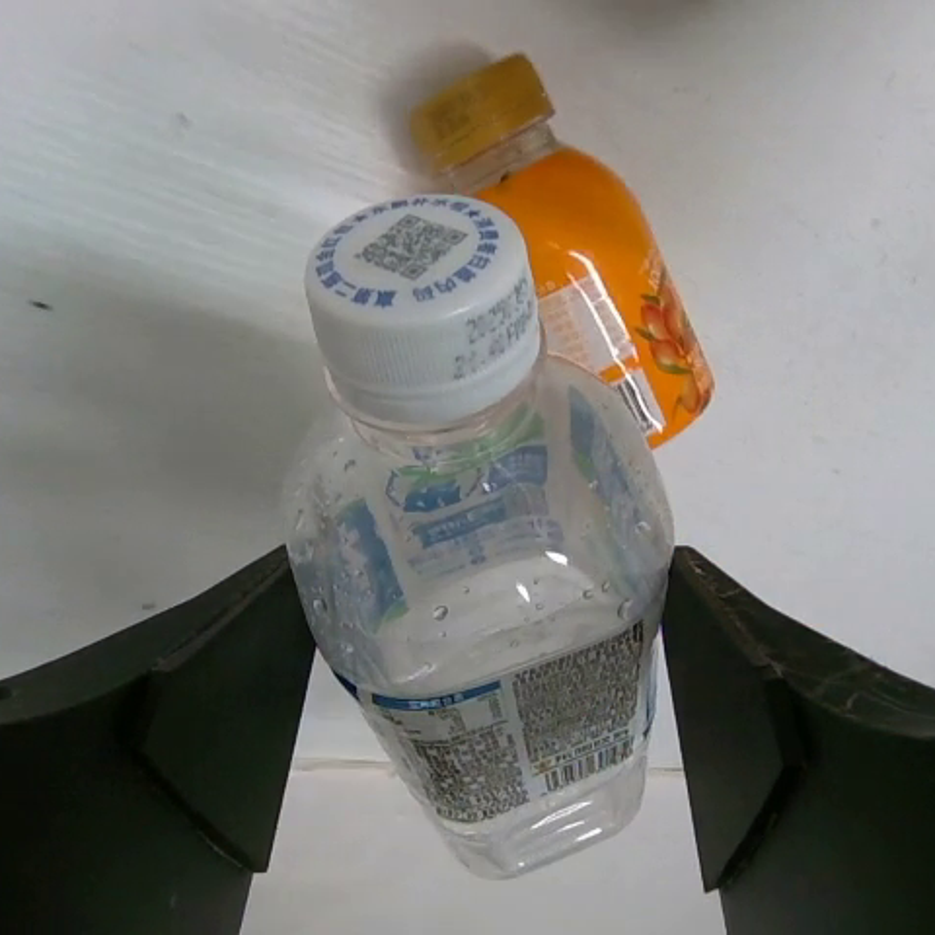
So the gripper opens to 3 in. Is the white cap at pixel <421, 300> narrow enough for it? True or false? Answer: true
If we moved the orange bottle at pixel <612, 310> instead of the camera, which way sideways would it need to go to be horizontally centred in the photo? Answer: left
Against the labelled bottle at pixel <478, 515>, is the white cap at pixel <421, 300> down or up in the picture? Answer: up
